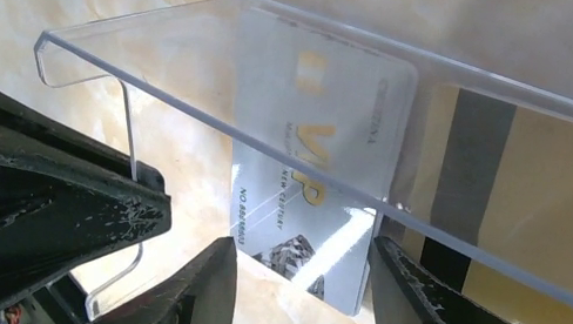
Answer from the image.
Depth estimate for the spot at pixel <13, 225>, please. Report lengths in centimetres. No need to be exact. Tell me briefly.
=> About 13 cm.
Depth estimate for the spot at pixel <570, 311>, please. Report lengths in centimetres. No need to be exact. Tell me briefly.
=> About 12 cm.
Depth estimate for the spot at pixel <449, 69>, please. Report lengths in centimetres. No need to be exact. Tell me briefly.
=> About 12 cm.
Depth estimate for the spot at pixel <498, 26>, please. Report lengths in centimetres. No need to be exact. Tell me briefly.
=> About 11 cm.
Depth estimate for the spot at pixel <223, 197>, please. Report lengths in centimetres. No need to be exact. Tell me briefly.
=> About 20 cm.
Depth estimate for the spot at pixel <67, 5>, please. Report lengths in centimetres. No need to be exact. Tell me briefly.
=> About 21 cm.
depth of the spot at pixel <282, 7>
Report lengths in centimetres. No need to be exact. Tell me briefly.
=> Somewhere near 14 cm.
